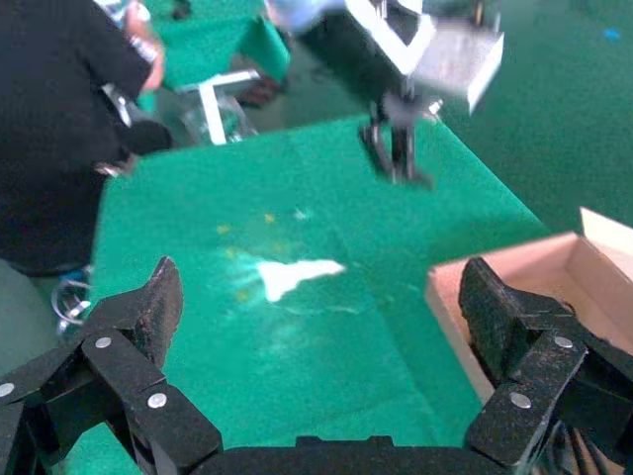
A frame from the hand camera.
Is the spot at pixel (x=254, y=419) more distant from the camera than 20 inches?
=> Nope.
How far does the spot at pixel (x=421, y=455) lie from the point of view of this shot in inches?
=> 2.7
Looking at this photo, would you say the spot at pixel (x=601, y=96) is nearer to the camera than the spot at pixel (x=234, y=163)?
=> Nope.
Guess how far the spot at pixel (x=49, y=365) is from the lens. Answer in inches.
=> 3.6
